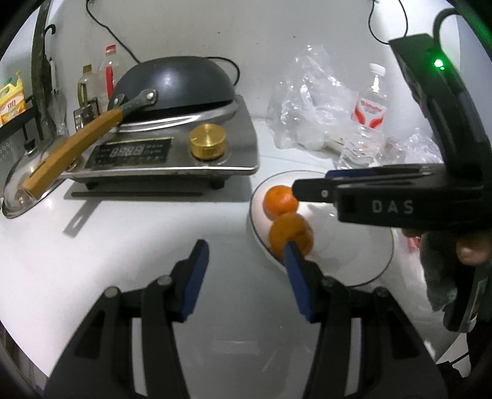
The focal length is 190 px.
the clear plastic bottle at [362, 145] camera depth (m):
0.27
